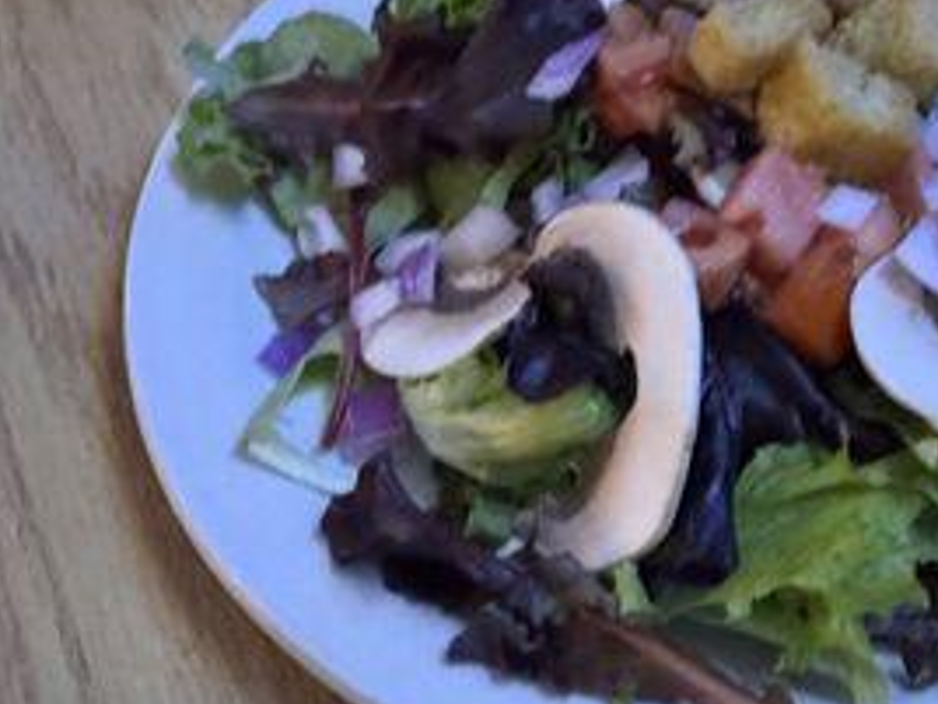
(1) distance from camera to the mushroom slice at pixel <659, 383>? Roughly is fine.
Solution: The depth is 19 inches.
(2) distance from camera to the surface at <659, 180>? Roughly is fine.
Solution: The depth is 21 inches.
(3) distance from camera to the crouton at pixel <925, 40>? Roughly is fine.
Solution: The depth is 21 inches.
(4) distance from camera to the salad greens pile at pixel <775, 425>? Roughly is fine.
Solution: The depth is 20 inches.
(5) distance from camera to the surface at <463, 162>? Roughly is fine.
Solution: The depth is 22 inches.
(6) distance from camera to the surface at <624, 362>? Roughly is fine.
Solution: The depth is 20 inches.
